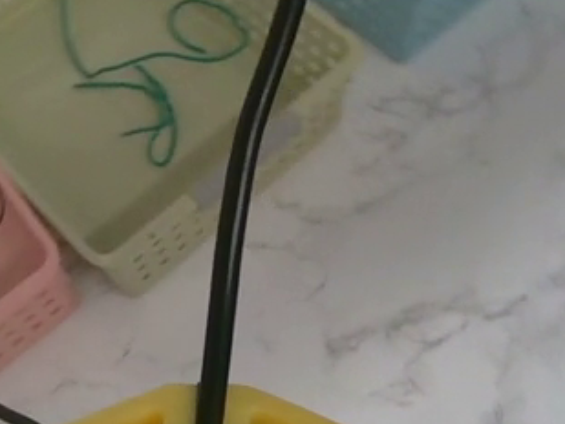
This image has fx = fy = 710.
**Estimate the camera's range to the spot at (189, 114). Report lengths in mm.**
About 516 mm from the camera.

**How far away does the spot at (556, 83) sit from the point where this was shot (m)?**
The depth is 0.520 m.

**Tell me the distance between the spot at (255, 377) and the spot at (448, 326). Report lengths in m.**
They're about 0.121 m apart.

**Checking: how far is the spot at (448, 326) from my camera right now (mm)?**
Its depth is about 444 mm.

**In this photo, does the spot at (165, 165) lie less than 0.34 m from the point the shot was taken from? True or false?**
false

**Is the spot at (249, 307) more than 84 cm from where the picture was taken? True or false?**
false

